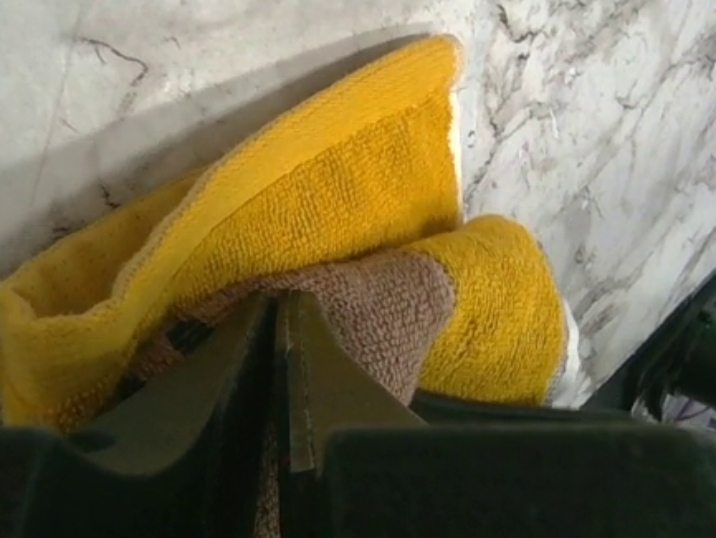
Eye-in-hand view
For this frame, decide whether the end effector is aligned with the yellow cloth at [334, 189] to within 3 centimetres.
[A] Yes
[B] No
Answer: A
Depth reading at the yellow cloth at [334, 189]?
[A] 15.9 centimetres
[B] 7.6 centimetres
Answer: A
